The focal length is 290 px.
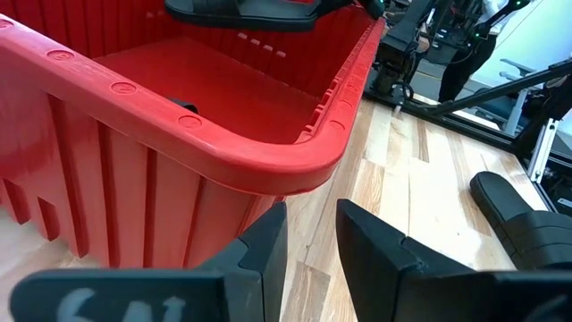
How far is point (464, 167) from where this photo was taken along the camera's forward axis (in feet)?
1.98

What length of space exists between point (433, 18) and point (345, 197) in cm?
51.6

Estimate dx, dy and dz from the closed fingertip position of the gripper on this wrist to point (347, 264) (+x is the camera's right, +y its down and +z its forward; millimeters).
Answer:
(9, 13, -18)

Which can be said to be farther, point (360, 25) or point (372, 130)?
point (372, 130)

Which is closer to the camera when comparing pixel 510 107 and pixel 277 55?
pixel 277 55

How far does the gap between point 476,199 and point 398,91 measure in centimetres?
36.4

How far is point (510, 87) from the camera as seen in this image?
0.65 meters

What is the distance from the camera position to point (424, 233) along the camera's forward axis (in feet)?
1.37

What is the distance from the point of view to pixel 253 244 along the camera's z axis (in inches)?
2.75

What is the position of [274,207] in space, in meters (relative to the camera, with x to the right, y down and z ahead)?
(-0.004, 0.014, 0.095)

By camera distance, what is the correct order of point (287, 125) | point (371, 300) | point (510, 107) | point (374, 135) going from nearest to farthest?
point (371, 300) < point (287, 125) < point (374, 135) < point (510, 107)

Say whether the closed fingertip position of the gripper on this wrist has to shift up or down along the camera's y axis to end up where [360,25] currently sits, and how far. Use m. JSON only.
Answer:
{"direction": "up", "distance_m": 0.275}

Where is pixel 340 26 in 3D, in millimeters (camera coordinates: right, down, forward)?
(98, -261, 547)

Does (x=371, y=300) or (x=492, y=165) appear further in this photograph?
(x=492, y=165)

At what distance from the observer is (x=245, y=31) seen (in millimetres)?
620

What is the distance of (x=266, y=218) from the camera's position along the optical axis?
0.09 m

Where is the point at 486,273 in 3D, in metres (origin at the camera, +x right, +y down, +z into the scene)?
(0.026, 0.014, 0.038)

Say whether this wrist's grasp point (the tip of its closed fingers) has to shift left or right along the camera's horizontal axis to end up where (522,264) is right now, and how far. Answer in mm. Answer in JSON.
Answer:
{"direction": "right", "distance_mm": 315}

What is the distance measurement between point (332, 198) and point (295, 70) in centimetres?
32.2

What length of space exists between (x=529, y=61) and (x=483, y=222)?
3292 millimetres

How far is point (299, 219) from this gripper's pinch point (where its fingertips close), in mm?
272

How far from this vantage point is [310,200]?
40.9 centimetres

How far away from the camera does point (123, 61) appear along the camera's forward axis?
510 millimetres

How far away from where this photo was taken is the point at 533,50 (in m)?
2.77

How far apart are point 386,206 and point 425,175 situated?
150 millimetres

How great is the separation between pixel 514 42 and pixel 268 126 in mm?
3403

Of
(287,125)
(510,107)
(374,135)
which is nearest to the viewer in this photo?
(287,125)
